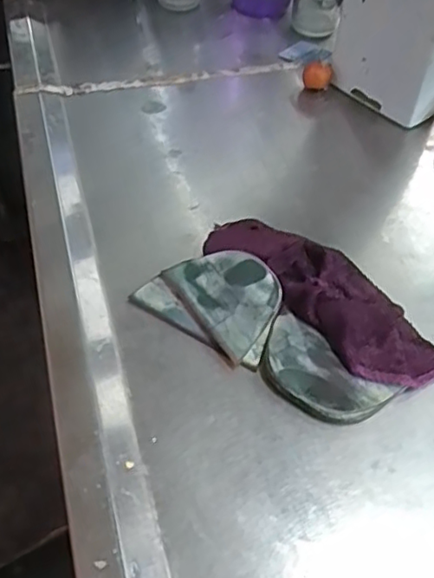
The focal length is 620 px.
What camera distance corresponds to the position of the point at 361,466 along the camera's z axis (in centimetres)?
35.2

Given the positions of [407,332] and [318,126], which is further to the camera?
[318,126]

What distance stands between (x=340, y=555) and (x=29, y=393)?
2.599ft

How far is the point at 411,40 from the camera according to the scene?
0.527 m

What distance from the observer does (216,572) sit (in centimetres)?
31.3

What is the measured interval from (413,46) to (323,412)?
34.5 cm

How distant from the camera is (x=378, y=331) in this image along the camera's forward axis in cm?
39.6

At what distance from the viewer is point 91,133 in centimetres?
56.9

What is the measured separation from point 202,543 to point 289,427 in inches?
3.29

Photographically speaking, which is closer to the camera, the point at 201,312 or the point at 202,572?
the point at 202,572

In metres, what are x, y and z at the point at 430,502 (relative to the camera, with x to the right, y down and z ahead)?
(0.116, 0.116, 0.343)

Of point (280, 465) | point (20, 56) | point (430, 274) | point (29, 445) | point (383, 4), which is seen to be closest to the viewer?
point (280, 465)

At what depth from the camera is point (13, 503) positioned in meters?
0.914

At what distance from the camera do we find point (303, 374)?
0.379 m

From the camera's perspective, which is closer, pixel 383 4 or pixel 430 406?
pixel 430 406

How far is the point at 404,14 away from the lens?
1.715ft

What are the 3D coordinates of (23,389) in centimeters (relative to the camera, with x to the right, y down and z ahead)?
(-32.1, 16.6, 102.8)

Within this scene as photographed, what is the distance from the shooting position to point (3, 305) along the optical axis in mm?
1146

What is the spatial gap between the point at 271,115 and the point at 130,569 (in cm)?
41.9

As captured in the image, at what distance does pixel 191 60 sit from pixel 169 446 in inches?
19.48

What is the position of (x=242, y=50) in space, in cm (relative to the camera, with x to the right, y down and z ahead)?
(2.8, -27.1, 68.5)

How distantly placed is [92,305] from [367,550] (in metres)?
0.224

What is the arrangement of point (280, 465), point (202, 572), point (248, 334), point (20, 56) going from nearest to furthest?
point (202, 572) < point (280, 465) < point (248, 334) < point (20, 56)
